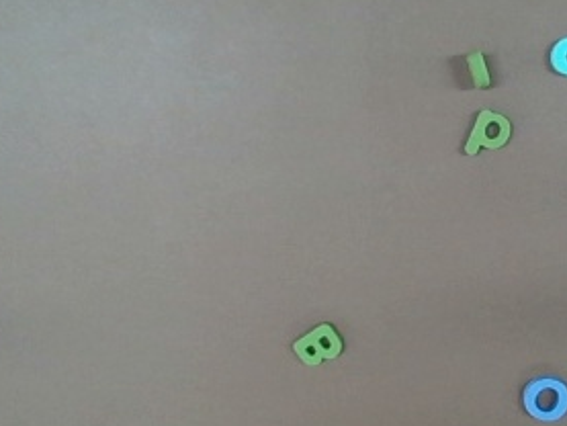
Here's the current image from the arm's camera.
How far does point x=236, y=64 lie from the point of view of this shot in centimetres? 55.7 centimetres.
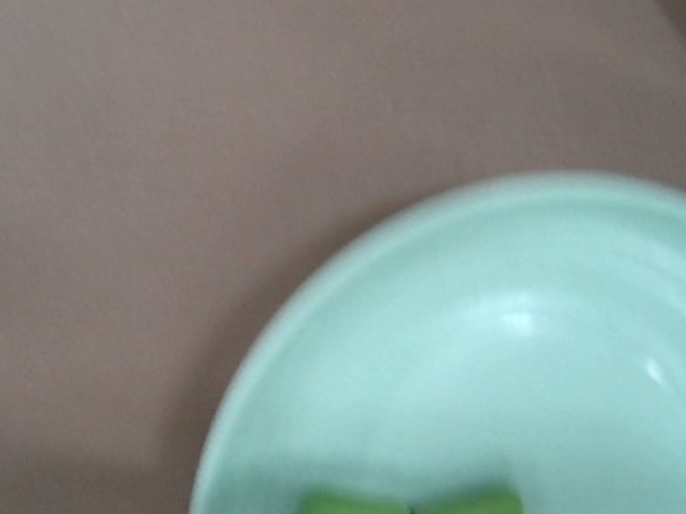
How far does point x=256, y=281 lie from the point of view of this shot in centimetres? 21.1 centimetres.
